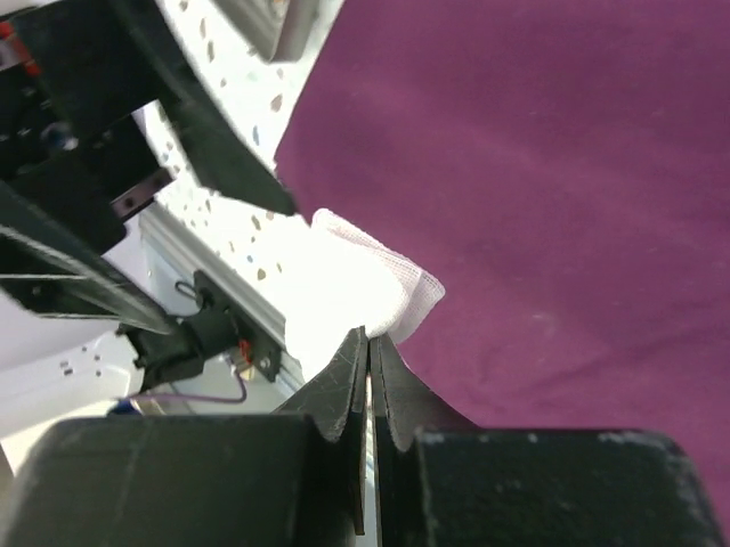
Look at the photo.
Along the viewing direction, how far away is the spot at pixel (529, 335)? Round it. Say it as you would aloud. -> twelve inches
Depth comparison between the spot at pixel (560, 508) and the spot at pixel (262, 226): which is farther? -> the spot at pixel (262, 226)
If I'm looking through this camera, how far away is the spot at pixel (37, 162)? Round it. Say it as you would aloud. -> eight inches
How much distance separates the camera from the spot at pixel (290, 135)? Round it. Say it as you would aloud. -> sixteen inches
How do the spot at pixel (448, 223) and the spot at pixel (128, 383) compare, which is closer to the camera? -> the spot at pixel (448, 223)
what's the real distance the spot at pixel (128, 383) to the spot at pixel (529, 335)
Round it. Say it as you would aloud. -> seventeen inches
